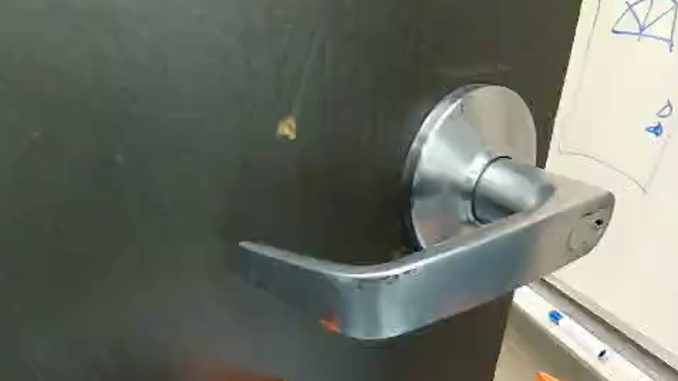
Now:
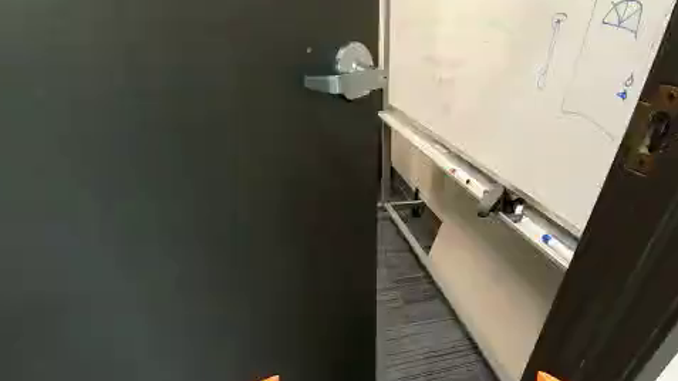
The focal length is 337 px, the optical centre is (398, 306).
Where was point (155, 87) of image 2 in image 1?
out of view
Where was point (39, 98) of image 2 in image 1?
out of view
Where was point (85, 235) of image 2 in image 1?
out of view
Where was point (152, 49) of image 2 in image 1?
out of view
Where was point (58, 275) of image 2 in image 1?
out of view
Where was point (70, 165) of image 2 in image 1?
out of view
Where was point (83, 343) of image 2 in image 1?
out of view
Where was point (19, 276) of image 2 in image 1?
out of view
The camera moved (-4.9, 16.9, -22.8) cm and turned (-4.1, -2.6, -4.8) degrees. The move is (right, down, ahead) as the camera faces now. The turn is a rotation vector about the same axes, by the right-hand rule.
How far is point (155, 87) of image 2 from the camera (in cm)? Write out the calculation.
Match in image 1: out of view, so can't triangulate
Estimated depth ~ 38.1 cm
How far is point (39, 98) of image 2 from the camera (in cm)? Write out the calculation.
Match in image 1: out of view, so can't triangulate
Estimated depth ~ 31.3 cm
